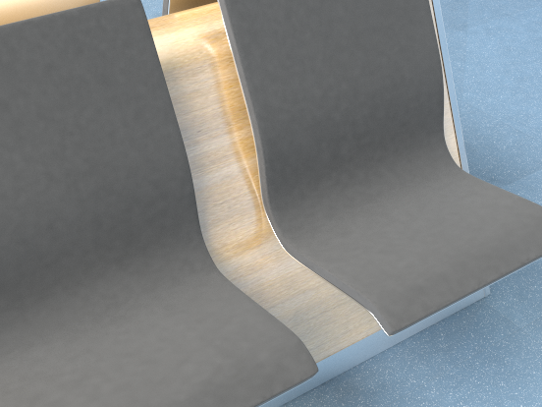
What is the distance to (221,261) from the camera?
6.00 ft

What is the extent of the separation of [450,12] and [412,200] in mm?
2163

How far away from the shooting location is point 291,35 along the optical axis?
177cm

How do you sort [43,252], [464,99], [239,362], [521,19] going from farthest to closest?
[521,19]
[464,99]
[43,252]
[239,362]

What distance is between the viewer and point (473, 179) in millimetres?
1978

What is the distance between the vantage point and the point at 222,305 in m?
1.65

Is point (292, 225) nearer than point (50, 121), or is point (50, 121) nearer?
point (50, 121)

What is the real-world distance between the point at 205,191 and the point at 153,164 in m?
0.17

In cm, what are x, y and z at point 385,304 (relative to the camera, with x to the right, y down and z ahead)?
(21, 19, 160)

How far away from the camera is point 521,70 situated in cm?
333

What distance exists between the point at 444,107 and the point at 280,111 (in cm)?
50

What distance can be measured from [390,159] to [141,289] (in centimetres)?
64

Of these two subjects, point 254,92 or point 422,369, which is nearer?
point 254,92

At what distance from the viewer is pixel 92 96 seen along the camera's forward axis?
1.58 metres

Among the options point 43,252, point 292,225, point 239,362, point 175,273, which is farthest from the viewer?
point 292,225

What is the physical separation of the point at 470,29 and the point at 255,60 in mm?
2187

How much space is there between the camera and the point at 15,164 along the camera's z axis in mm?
1530

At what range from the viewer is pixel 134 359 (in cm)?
153

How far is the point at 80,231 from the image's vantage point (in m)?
1.61

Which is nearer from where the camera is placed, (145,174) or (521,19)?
(145,174)

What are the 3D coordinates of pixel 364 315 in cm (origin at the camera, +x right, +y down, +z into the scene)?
(22, 26, 204)

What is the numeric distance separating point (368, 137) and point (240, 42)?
38 centimetres

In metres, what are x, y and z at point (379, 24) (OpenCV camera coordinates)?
(0.23, -0.38, 1.87)
